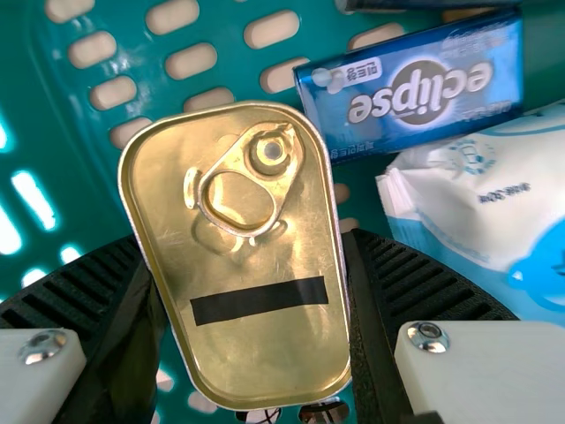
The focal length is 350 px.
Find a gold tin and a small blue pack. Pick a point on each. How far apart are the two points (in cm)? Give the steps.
Gold tin: pixel (226, 192), depth ~ 9.9 cm
Small blue pack: pixel (446, 81), depth ~ 11.5 cm
Offset in the image plane ~ 8.1 cm
Depth offset = 11.5 - 9.9 = 1.6 cm
Total distance = sqrt(offset in the image plane**2 + depth offset**2) = sqrt(8.1**2 + 1.6**2) = 8.3 cm
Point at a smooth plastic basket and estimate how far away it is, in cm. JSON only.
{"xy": [62, 211], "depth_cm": 13.8}
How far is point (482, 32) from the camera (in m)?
0.110
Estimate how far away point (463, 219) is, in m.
0.115
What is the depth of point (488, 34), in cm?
11.0
